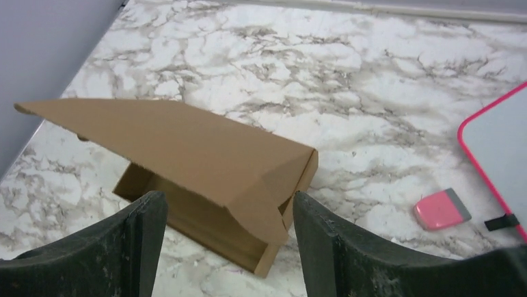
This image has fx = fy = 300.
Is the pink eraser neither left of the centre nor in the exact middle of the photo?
yes
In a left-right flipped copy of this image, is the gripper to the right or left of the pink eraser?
right
